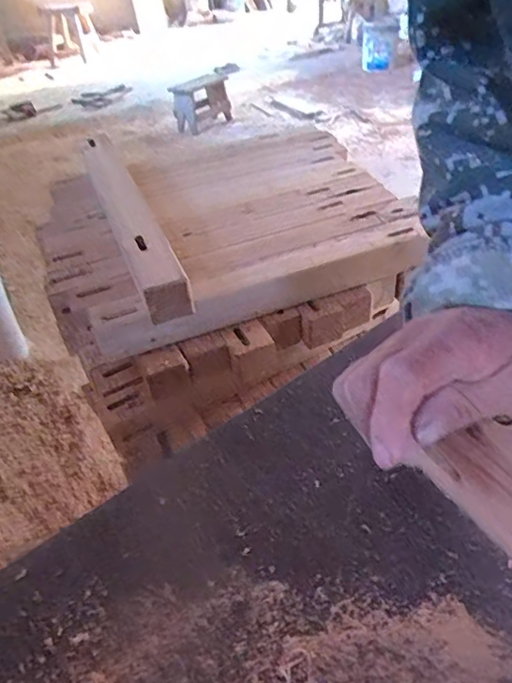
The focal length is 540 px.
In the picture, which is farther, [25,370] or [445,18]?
[25,370]

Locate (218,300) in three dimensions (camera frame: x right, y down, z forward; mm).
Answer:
(-43, -47, 620)

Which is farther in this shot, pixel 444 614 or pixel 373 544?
pixel 373 544

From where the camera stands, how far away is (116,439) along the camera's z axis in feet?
2.09

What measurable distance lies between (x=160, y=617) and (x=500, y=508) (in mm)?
188

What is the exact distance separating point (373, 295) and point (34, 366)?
124.4 centimetres

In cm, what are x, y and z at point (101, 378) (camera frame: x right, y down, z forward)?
(-19.5, 4.7, 68.3)

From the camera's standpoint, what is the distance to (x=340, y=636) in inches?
10.58

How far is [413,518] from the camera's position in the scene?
12.46 inches

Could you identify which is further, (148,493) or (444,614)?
(148,493)

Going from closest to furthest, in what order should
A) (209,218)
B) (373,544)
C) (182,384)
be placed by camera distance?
(373,544)
(182,384)
(209,218)

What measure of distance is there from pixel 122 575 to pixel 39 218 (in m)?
2.34

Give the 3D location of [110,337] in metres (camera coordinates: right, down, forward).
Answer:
(-0.163, -0.005, 0.602)

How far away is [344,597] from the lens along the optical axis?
0.931 ft

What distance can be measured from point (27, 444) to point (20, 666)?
1.27 m

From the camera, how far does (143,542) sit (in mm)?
316

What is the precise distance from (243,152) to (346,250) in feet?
1.21

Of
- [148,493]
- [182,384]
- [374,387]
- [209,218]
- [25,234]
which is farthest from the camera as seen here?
[25,234]

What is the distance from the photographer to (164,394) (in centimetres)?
65.5

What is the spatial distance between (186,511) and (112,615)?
0.230 feet

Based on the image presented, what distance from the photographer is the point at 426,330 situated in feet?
0.94

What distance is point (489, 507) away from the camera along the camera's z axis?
0.962 feet

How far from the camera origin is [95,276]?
0.67m
